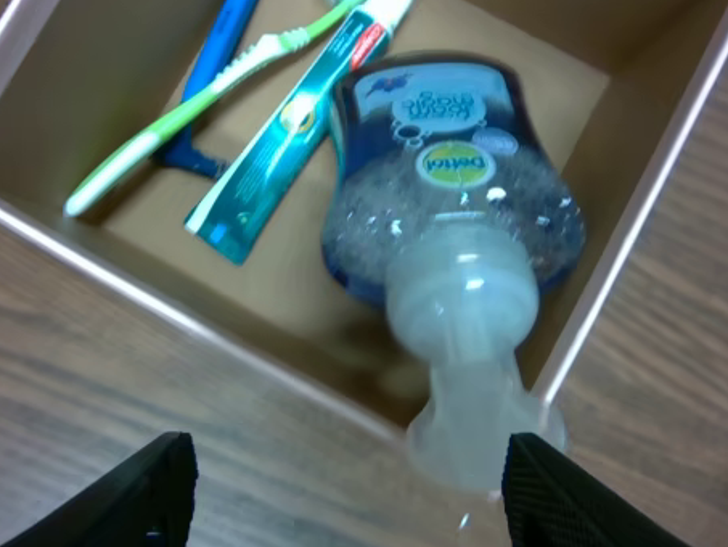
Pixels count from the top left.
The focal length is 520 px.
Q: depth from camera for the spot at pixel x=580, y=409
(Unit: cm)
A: 24.4
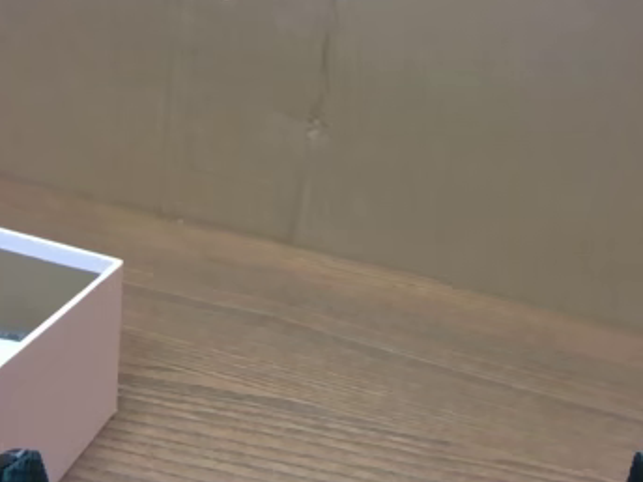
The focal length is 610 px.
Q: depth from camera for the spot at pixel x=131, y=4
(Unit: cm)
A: 58.2
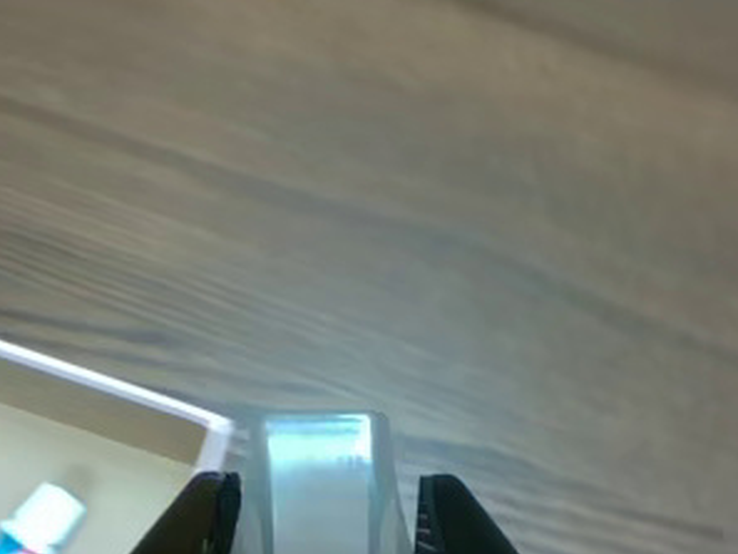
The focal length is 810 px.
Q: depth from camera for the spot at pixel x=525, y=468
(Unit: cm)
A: 37.4
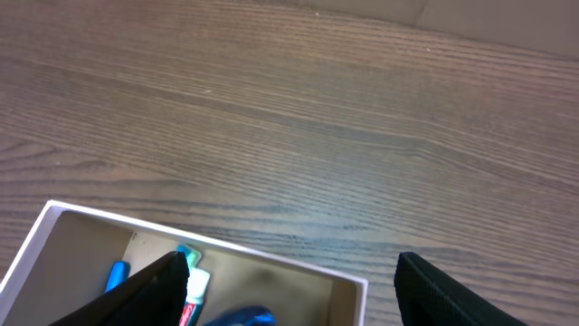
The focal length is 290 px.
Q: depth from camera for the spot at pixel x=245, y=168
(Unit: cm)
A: 28.5
